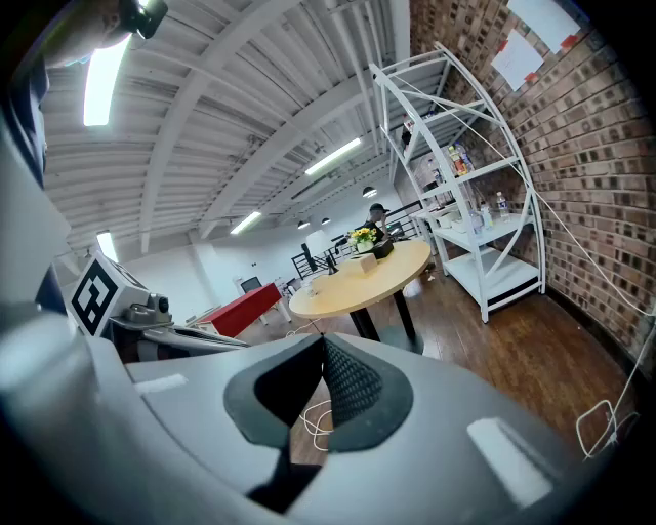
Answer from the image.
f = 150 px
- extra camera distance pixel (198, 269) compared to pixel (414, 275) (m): 3.03
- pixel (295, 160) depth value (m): 2.95
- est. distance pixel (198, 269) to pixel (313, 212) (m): 3.96
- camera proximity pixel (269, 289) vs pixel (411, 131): pixel (411, 131)
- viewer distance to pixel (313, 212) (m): 5.16
